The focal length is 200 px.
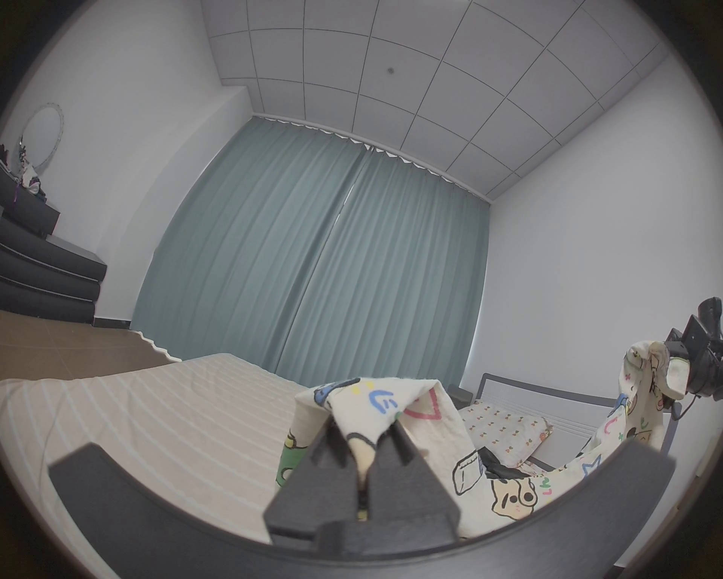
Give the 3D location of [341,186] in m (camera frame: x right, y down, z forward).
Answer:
(-0.188, -1.023, 1.816)

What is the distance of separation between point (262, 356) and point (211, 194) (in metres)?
1.70

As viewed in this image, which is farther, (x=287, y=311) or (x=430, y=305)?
(x=430, y=305)

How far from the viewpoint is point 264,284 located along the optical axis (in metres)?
1.53

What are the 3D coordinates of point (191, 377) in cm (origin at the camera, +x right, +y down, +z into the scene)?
(-75.1, 39.4, 65.2)

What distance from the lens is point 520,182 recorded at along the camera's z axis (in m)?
1.62

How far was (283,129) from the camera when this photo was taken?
187.4 cm

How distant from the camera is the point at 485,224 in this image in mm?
2063

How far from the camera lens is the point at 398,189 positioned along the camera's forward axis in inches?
76.16

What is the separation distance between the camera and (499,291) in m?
1.62

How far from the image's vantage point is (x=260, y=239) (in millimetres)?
1594

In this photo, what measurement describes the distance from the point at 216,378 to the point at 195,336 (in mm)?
934

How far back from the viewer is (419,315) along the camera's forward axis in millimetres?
1714

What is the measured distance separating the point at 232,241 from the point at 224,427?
5.124 feet

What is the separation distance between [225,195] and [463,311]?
8.753ft

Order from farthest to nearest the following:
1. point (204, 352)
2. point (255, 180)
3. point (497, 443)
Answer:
point (255, 180) > point (204, 352) > point (497, 443)

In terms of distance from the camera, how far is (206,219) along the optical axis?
1542mm

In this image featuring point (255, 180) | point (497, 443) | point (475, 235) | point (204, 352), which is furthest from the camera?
point (475, 235)

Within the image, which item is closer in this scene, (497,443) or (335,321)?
(497,443)

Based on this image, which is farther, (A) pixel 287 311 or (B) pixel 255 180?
(B) pixel 255 180

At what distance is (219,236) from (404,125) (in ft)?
7.07

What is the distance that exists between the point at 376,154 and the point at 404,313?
1.81 meters

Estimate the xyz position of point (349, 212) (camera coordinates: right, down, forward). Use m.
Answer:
(-0.103, -0.722, 1.777)
